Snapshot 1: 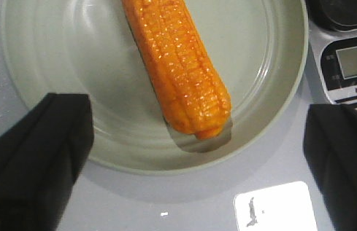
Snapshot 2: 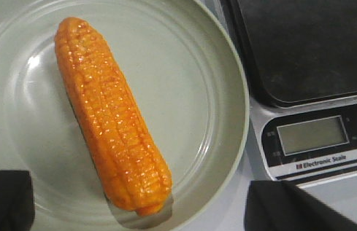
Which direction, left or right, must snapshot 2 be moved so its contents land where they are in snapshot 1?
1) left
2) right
2)
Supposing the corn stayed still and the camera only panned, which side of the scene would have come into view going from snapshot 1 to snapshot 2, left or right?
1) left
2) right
2)
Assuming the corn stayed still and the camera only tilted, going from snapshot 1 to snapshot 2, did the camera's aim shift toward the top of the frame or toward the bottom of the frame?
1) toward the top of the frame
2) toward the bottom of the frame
1)
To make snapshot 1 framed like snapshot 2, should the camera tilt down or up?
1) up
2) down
1)
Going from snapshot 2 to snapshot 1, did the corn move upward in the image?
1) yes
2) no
1)
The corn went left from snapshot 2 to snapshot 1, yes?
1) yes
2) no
2)
